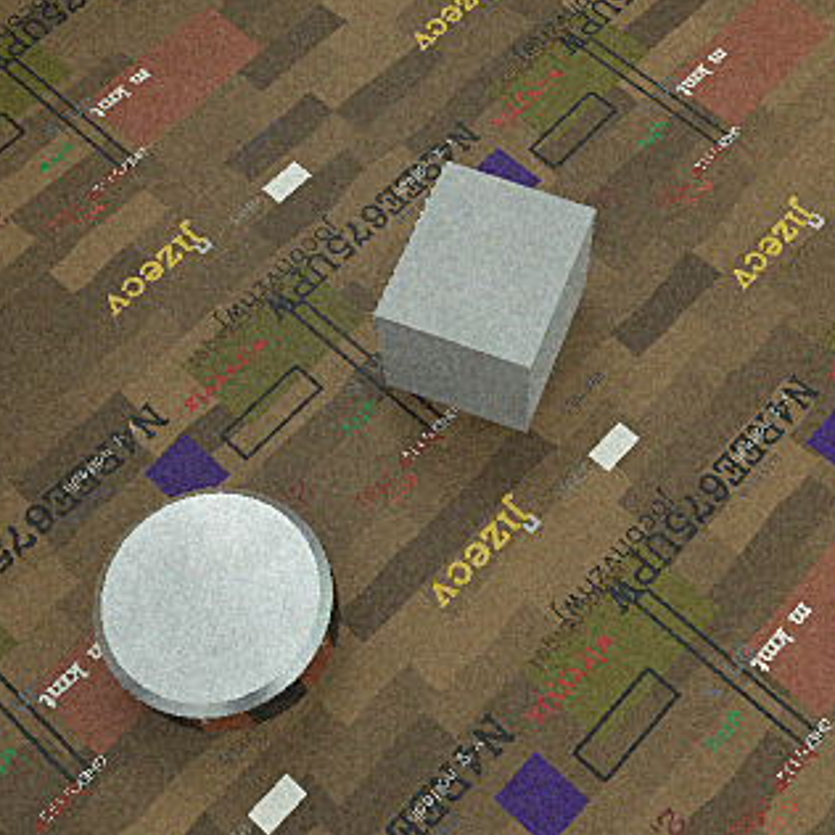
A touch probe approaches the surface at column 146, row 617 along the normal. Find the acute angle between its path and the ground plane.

~90°

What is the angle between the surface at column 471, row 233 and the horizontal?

~0°

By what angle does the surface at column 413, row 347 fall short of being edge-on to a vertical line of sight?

~0°

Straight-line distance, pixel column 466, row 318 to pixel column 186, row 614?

~14.6 centimeters

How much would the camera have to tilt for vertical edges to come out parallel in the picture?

~66°

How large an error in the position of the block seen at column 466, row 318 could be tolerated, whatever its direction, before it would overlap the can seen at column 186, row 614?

~7.2 centimeters

